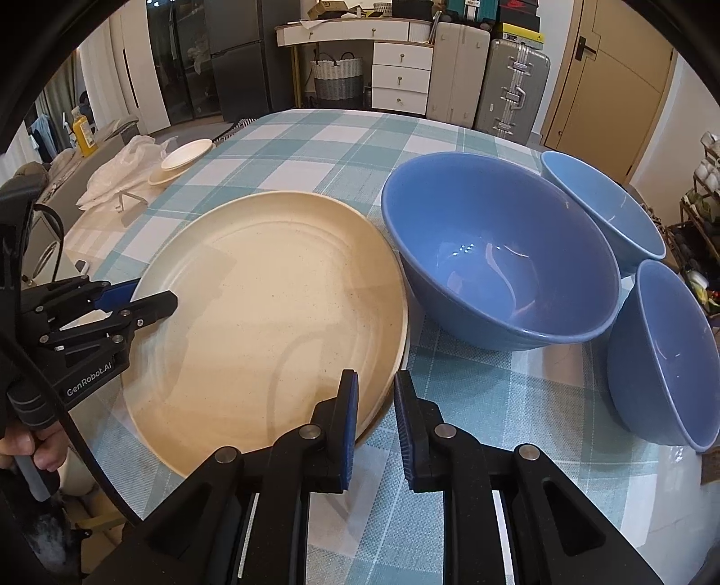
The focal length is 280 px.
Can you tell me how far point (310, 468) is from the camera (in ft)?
0.210

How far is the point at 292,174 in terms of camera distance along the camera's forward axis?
34.1cm

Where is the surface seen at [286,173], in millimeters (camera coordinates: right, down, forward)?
(-121, -195, 343)

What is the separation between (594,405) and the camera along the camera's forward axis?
180 mm

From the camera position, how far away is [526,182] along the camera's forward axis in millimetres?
202

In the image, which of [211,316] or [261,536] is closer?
[261,536]

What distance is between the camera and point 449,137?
41.9cm

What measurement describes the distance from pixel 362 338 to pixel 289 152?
0.376 metres

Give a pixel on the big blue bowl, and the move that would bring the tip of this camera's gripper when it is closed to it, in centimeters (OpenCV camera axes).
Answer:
(499,252), offset (11.8, -9.2, 10.6)

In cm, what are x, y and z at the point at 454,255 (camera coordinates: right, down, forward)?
(7.1, -4.9, 23.0)

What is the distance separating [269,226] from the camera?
0.612ft

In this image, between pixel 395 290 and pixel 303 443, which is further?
pixel 395 290

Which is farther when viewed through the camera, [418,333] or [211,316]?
[418,333]

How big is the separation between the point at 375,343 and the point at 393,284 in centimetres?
3.4

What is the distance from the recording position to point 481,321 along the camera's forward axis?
122 mm

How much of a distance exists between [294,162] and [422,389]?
36.1 centimetres

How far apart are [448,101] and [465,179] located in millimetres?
1741

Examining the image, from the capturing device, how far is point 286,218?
18.7 cm
